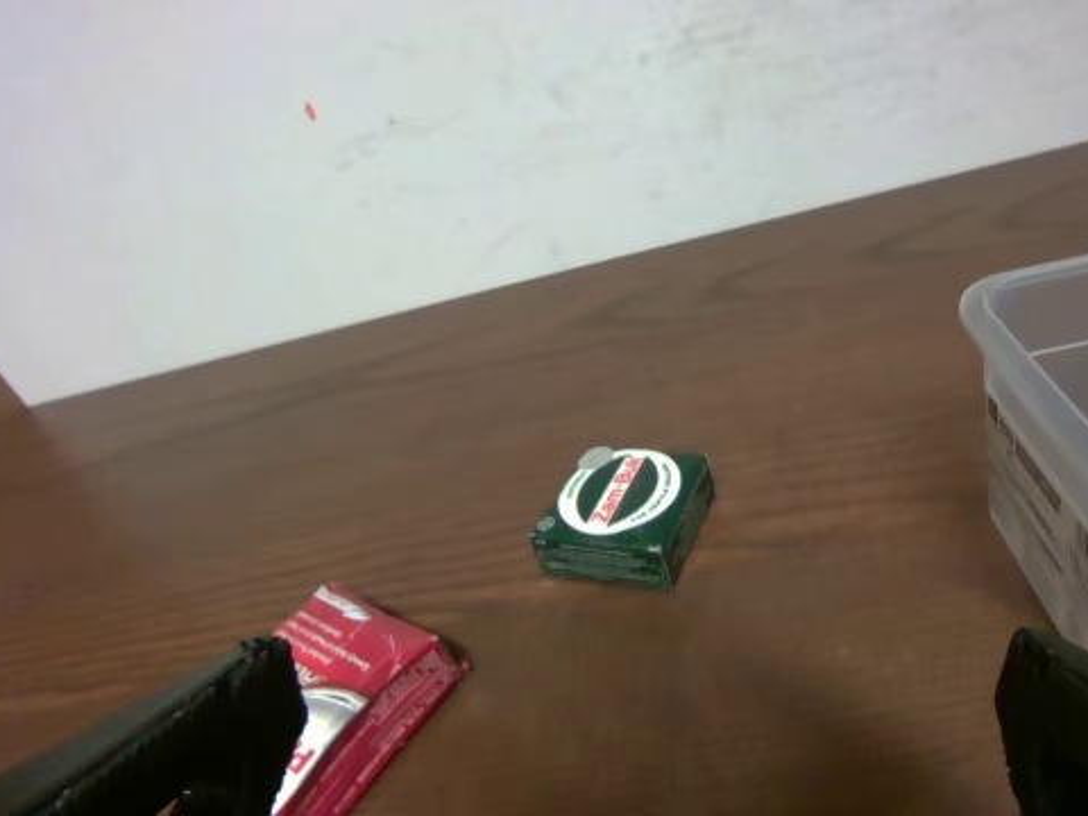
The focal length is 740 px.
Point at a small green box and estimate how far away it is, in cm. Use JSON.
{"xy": [617, 529], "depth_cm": 31.1}
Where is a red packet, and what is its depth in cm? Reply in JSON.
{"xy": [381, 672], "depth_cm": 26.8}
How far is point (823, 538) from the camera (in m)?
0.314
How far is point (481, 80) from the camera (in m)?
0.531
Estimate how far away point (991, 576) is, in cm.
27.8
